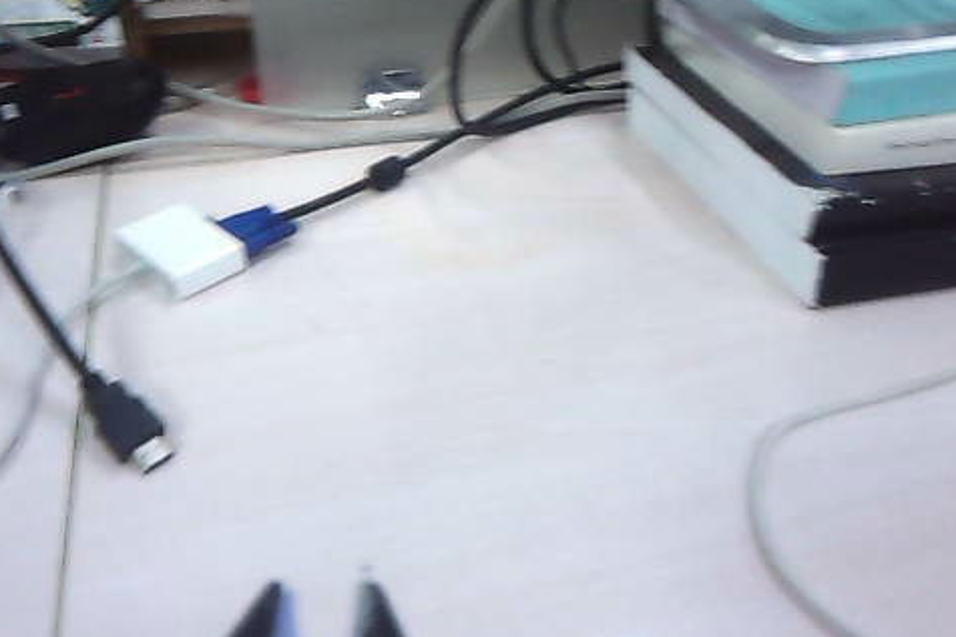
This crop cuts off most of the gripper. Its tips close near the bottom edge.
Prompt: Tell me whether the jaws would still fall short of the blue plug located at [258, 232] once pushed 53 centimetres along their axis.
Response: nope

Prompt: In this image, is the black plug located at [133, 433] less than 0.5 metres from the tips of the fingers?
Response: yep

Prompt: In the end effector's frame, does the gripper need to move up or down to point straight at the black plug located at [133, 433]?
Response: down

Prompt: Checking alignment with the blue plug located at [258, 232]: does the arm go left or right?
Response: left

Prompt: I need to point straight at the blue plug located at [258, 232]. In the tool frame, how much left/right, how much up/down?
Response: 7.2 centimetres left and 13.6 centimetres down

